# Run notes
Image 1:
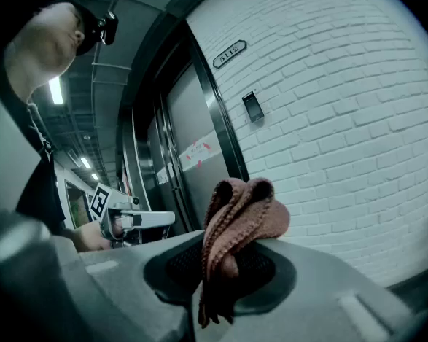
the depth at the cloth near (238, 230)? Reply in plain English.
Close to 6.5 centimeters.
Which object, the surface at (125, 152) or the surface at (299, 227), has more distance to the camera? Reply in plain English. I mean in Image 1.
The surface at (125, 152) lies farther out.
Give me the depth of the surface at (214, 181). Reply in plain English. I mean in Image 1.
99.5 centimeters from the camera.
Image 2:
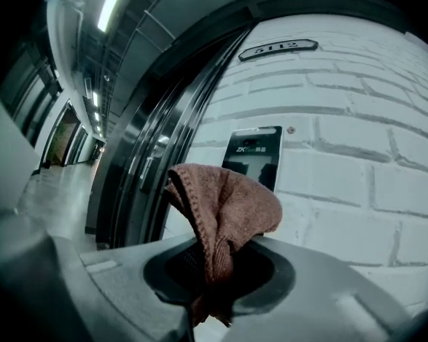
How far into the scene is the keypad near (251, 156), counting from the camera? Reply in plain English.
Roughly 12.5 centimeters from the viewpoint.
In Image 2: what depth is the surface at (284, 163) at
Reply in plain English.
It's about 12.3 centimeters away.
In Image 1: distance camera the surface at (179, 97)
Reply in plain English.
119.4 centimeters or so.
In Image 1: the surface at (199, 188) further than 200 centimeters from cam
no
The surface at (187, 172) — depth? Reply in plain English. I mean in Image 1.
I'd estimate 126.9 centimeters.
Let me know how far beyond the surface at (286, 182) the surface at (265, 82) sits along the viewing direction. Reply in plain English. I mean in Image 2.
I'd say 7.3 centimeters.
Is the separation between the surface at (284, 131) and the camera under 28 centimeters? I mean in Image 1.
no
